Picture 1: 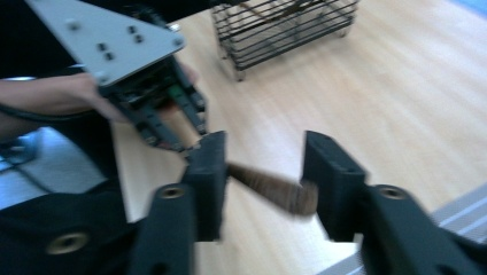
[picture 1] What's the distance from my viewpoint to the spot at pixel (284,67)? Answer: around 15.4 inches
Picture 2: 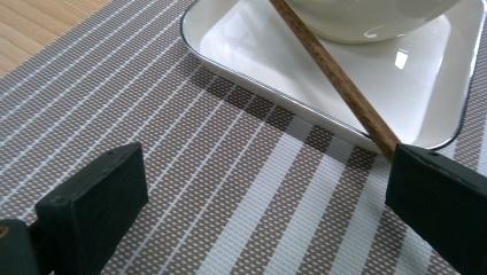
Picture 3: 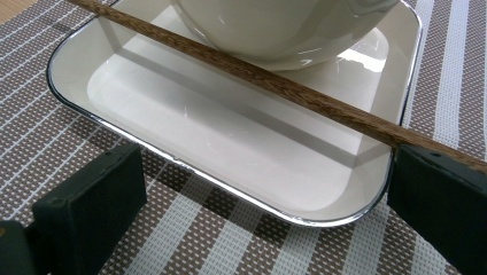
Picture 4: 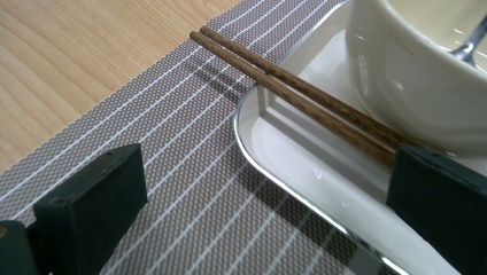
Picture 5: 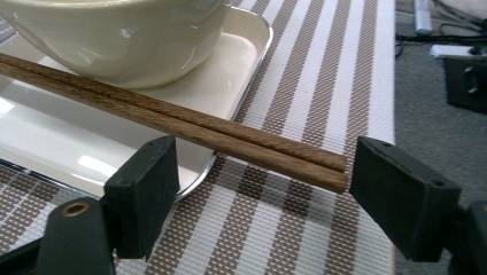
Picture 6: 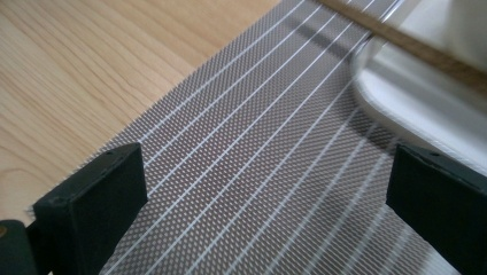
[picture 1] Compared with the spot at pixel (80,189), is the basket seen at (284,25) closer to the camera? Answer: yes
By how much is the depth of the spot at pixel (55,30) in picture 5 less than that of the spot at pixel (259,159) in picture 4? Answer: 1.3 inches
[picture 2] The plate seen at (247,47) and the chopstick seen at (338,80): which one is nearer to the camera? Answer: the chopstick
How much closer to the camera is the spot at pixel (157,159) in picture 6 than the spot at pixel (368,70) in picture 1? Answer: 9.4 inches
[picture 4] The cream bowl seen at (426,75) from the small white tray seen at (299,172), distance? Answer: around 2.6 inches
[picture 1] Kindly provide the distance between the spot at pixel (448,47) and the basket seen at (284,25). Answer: around 10.0 inches
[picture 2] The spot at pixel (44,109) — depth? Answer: around 5.2 inches
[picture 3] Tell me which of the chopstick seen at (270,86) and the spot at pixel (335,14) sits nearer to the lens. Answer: the spot at pixel (335,14)
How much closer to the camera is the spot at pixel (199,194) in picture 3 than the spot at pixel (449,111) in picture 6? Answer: 1.5 inches
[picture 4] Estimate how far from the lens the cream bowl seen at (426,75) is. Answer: around 3.2 inches
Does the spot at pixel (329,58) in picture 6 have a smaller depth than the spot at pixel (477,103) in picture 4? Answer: no
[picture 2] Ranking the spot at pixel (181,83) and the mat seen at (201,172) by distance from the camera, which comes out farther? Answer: the spot at pixel (181,83)
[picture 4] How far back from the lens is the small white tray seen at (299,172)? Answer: around 4.9 inches
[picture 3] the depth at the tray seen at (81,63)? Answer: around 4.8 inches
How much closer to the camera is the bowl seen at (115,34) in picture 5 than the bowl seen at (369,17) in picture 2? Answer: 0.9 inches
